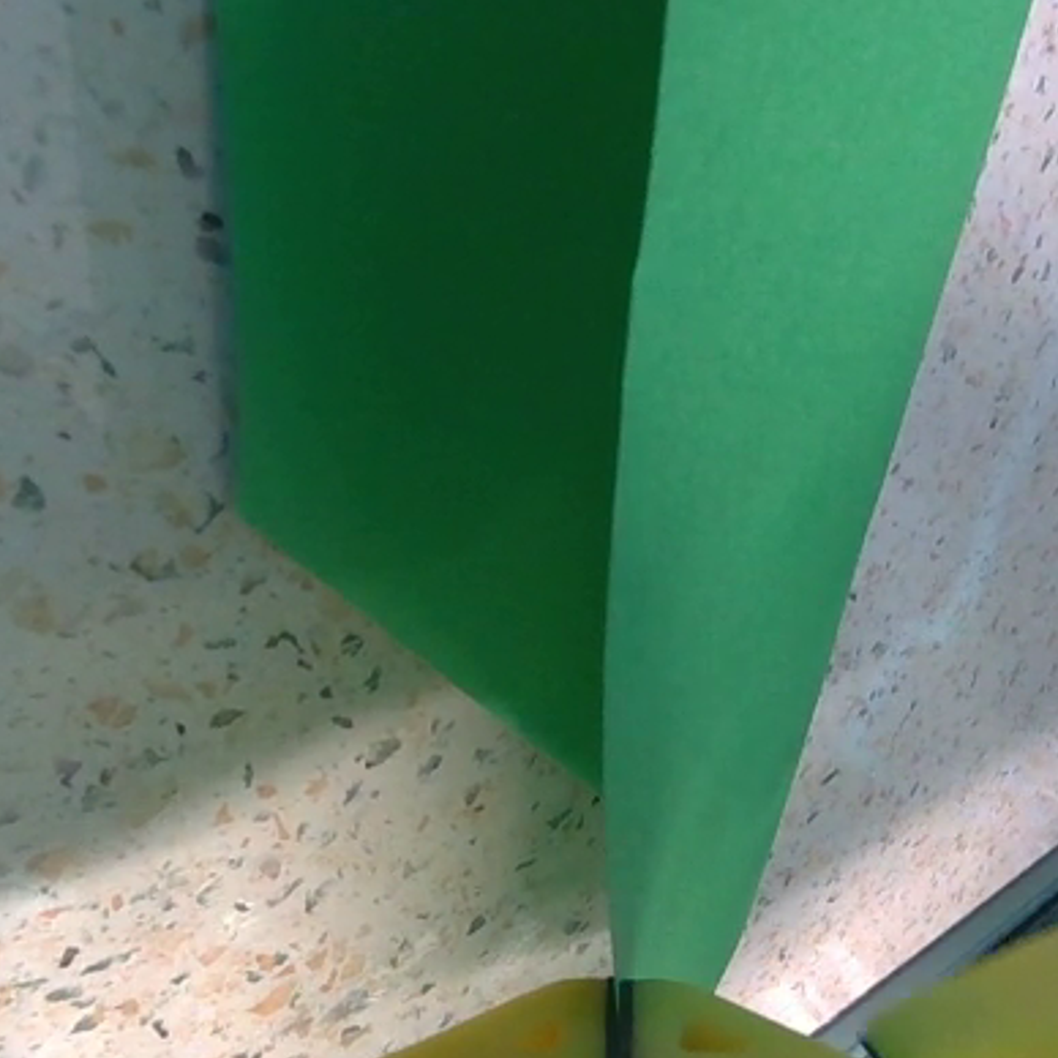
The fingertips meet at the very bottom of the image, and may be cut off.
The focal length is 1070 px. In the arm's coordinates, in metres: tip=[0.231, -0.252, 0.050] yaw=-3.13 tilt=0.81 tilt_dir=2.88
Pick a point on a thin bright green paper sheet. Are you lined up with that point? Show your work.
Thin bright green paper sheet: pixel (590, 486)
Going straight down, the gripper lands at: (356, 799)
Gap right in the image ≈ 0.007 m
Gap up in the image ≈ 0.049 m
Image right, in the arm's axes = (cos(yaw), sin(yaw)) = (cos(-3.13), sin(-3.13)) = (-1.000, -0.012)
Image up, in the arm's axes = (-sin(yaw), cos(yaw)) = (0.012, -1.000)
Move = gap right × image right + gap up × image up = 0.007 × (-1.000, -0.012) + 0.049 × (0.012, -1.000) = (-0.006, -0.049) m
Target = tip + move = (0.231, -0.252) + (-0.006, -0.049) = (0.225, -0.301) m
Distance to move = √((-0.006)² + (-0.049)²) = 0.049 m
Lined up (within 0.02 m)? 0.049 ≥ 0.02, so no
